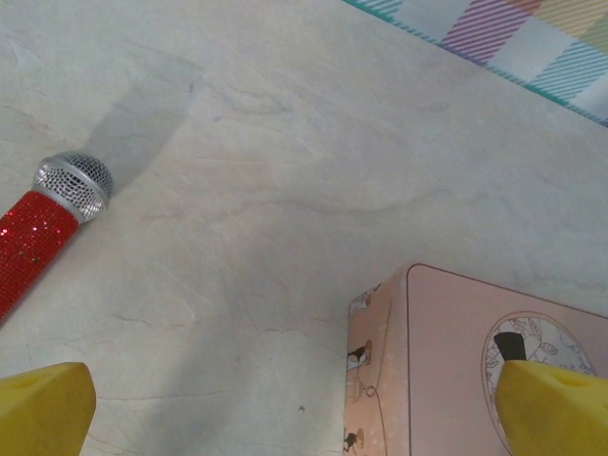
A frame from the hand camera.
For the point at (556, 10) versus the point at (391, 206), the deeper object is the point at (556, 10).
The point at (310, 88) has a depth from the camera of 45.8 centimetres.
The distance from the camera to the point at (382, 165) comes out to 44.8 centimetres.
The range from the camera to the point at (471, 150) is 52.1 centimetres.
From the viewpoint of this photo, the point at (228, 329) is 30.5 centimetres away.
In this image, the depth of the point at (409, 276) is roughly 28.5 centimetres.
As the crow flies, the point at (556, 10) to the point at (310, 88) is 40.0 centimetres.
